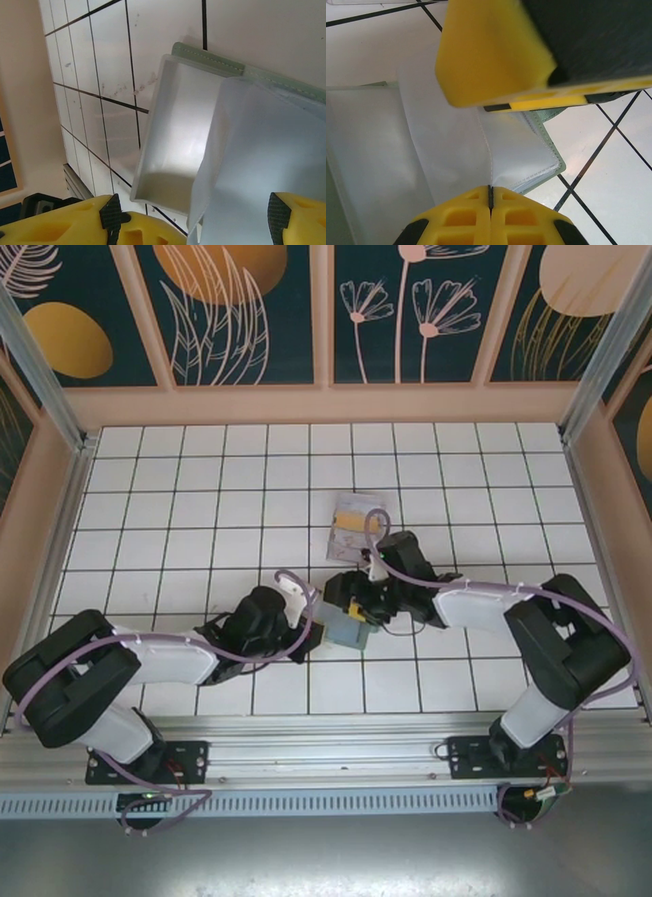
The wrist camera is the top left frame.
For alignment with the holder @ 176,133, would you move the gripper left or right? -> left
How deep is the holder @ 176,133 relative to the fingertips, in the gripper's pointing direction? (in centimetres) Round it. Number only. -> 7
